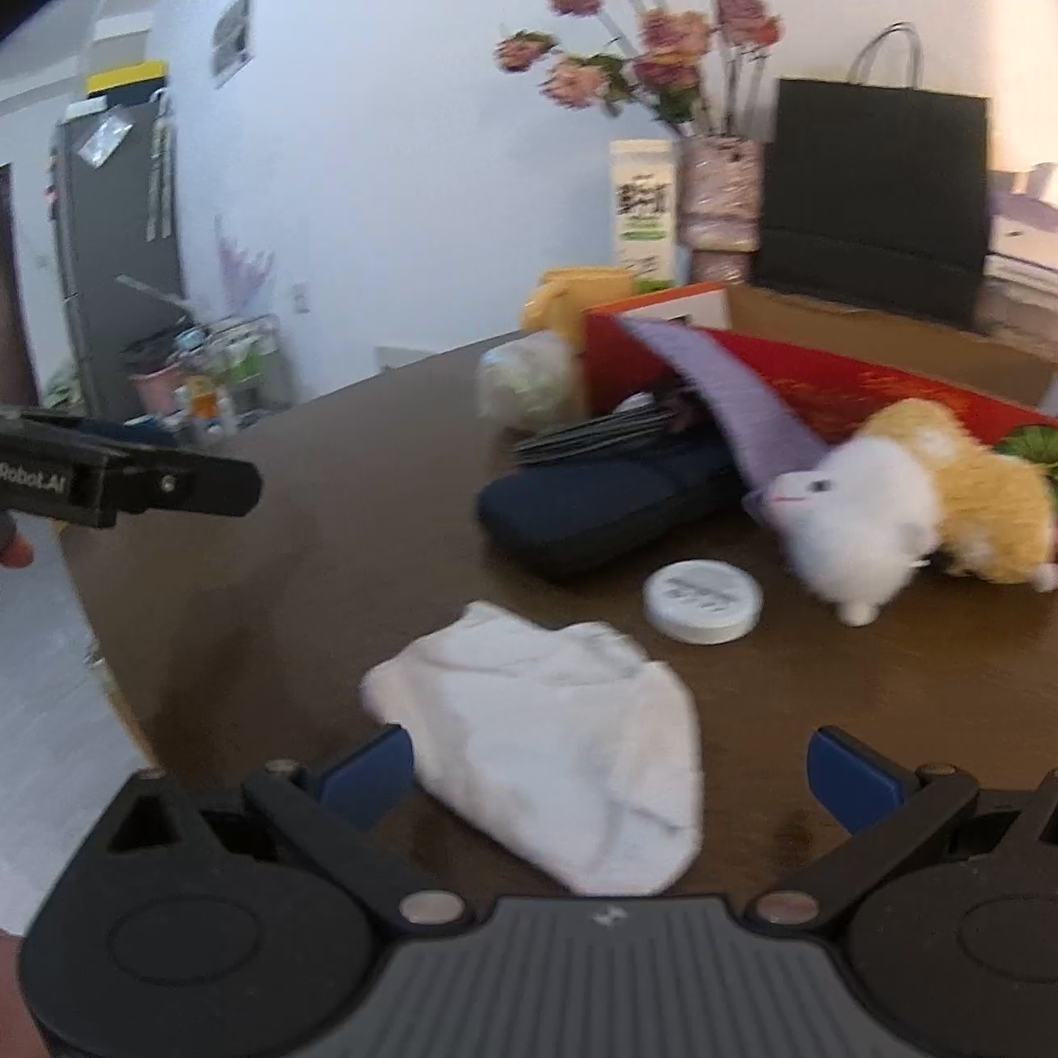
[INFO] the white round lid width, estimated: 1.8 inches
[INFO] distance the white round lid at pixel [704, 603] to the white cloth at pixel [561, 749]: 3.3 inches
[INFO] depth reading for the white cloth: 6.5 inches
[INFO] d(the yellow-and-white plush toy at pixel [920, 497], the dark blue pouch at pixel [594, 509]): 5.1 inches
